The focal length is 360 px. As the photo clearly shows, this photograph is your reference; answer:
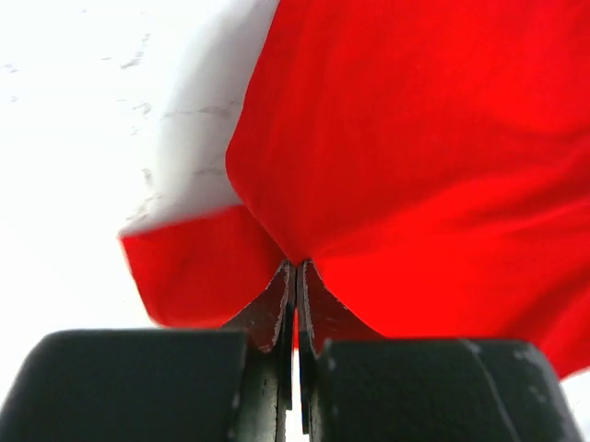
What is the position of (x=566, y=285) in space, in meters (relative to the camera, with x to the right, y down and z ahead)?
(0.212, 0.050, 0.283)

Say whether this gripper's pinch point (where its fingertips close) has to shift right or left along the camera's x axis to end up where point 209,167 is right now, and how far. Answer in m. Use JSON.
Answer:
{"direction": "left", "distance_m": 0.050}

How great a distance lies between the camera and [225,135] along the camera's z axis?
203mm

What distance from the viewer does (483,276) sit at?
0.863 ft

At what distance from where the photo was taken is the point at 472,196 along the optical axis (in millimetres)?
236

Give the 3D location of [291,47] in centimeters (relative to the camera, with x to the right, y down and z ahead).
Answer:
(-0.4, -9.3, 19.1)

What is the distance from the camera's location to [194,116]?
194 mm

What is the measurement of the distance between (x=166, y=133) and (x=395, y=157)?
13.1 cm

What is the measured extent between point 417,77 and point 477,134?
0.187ft

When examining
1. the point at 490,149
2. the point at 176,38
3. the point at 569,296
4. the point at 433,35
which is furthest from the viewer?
the point at 569,296

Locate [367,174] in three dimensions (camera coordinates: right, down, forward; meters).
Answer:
(0.040, -0.028, 0.213)

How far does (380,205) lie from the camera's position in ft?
0.708

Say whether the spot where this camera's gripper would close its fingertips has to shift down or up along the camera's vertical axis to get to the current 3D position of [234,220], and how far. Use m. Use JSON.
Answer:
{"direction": "up", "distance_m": 0.020}

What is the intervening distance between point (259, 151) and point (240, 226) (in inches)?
1.91

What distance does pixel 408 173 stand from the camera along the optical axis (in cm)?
22.1

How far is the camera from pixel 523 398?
3.0cm

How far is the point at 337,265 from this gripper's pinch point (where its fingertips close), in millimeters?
76

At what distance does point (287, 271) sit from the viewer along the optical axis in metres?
0.125

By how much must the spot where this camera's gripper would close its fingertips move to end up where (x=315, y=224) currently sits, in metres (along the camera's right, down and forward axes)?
(0.010, -0.018, 0.050)

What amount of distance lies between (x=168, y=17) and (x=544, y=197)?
0.263 metres

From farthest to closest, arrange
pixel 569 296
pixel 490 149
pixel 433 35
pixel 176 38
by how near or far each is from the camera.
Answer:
1. pixel 569 296
2. pixel 490 149
3. pixel 433 35
4. pixel 176 38

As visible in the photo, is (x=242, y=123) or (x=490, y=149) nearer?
(x=242, y=123)

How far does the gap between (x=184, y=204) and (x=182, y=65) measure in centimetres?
7.4

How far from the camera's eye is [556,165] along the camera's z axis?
25.0 cm

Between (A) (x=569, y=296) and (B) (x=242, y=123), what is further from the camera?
(A) (x=569, y=296)

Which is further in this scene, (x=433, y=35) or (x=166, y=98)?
(x=433, y=35)

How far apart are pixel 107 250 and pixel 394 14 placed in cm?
20.8
